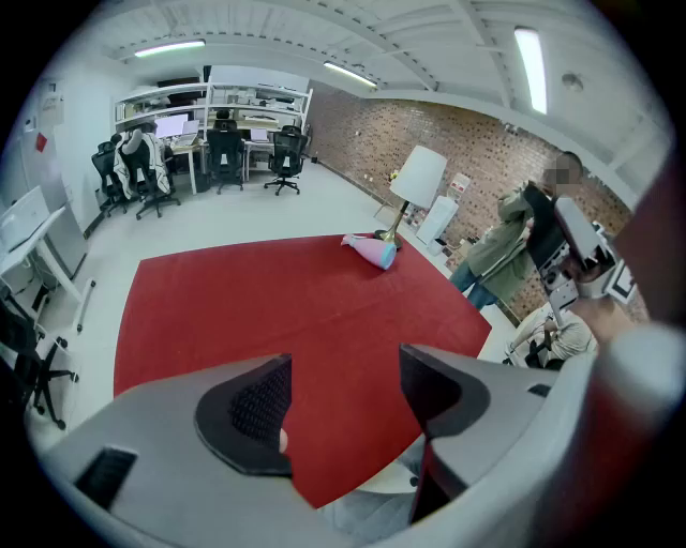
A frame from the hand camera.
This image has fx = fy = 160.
[request] The spot at (x=226, y=167) farther than the spot at (x=337, y=239) by? Use cm.
[reply] 124.9
[request] How far is the spot at (x=389, y=252) away from the spot at (x=226, y=167)? Use cm.
[reply] 275.3
[request] In the actual world, the spot at (x=447, y=232) is how far from the spot at (x=421, y=187)? Use cm.
[reply] 259.8
[request] which one is more distant the spot at (x=421, y=187) or the spot at (x=447, y=232)
[reply] spot at (x=447, y=232)
[request] Length of the straight line joining the spot at (x=356, y=370) and the spot at (x=257, y=330)? Use cm.
[reply] 20.7
[request] How far off is the spot at (x=389, y=252) from whoever took this picture? Use cm.
[reply] 47.2
